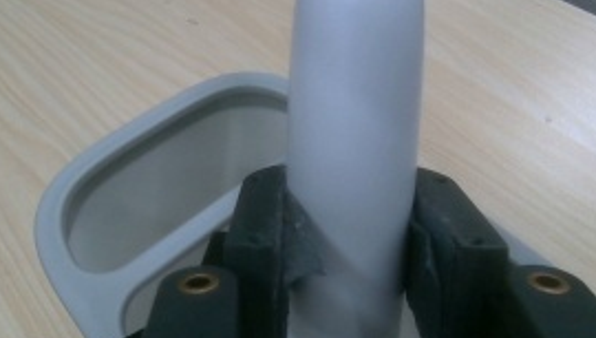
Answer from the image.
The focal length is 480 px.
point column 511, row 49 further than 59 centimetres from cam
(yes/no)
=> no
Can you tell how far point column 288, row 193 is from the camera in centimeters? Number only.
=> 9.1
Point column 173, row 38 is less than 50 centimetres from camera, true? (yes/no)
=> yes
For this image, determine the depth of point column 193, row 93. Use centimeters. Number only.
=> 13.2
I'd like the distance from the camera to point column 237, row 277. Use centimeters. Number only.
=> 7.1
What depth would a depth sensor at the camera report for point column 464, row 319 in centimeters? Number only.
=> 7.4
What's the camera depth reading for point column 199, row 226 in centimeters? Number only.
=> 10.0
